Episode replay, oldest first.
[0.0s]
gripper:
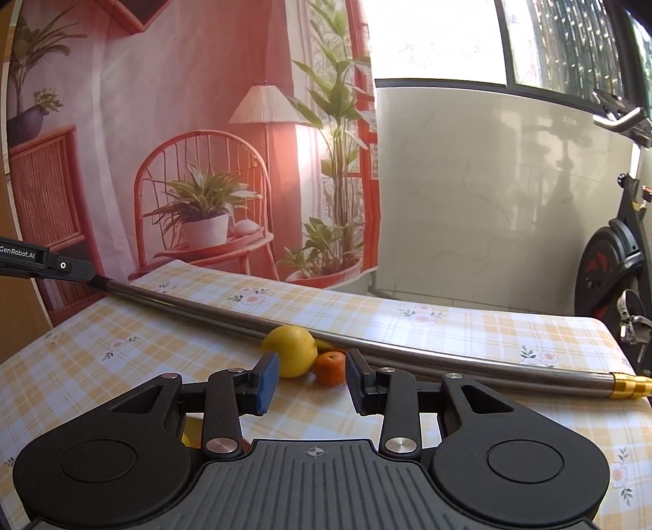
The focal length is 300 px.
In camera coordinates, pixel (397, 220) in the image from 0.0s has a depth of 132.8 cm.
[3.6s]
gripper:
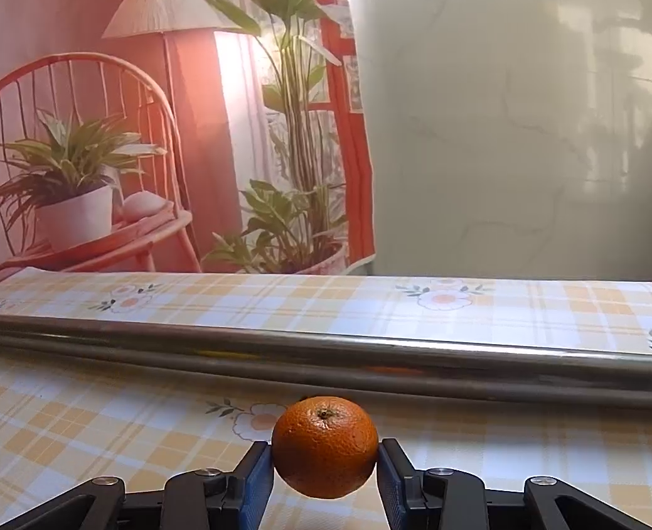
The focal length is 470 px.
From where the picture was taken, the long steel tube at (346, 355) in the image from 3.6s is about 22.9 cm away.
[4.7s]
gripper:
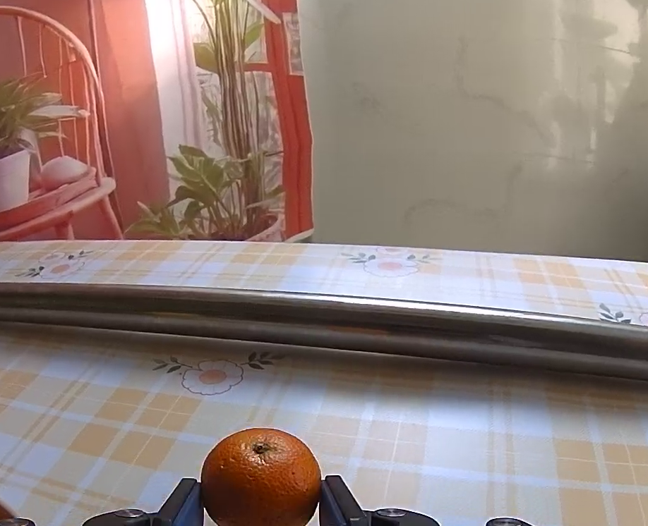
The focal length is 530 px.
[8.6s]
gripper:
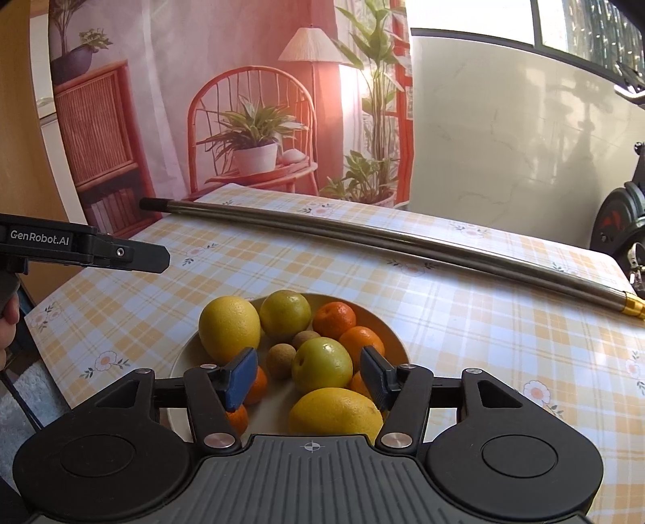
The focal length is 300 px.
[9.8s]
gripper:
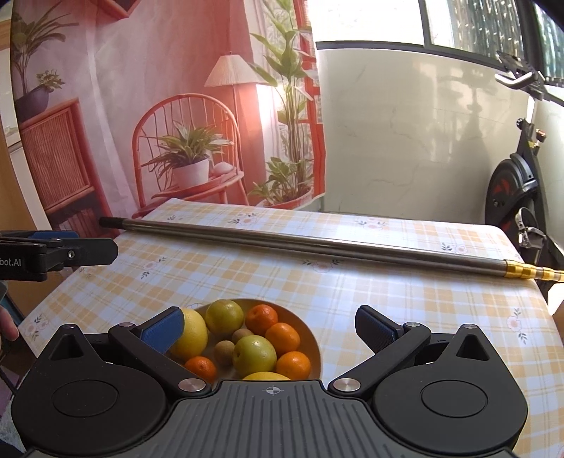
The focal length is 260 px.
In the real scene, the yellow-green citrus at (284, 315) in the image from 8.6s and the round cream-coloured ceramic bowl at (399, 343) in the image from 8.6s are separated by 10.2 cm, point to point.
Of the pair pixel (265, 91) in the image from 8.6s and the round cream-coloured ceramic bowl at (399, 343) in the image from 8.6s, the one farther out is pixel (265, 91) in the image from 8.6s.
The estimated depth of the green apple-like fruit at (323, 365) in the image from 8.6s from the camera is 20.7 cm.
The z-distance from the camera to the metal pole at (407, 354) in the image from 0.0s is 30.3 cm.
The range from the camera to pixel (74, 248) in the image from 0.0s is 59.9 cm.
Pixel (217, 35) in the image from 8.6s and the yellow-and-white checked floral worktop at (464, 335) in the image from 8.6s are 88.1 cm apart.
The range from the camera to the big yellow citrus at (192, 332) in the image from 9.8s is 27.5 cm.
